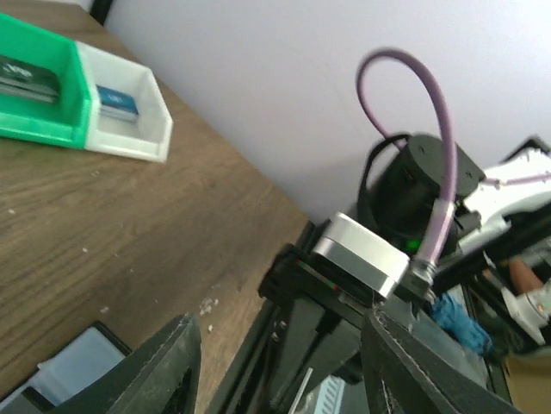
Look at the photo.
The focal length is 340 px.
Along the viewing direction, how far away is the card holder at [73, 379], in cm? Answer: Approx. 30.2 centimetres.
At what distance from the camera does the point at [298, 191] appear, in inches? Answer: Approx. 32.3 inches.
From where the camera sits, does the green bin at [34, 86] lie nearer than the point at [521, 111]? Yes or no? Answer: Yes.
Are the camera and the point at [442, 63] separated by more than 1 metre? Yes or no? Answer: No.
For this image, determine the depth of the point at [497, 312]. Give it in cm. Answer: Approx. 121.7 centimetres.
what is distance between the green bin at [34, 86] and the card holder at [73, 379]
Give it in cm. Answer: Approx. 40.9 centimetres.
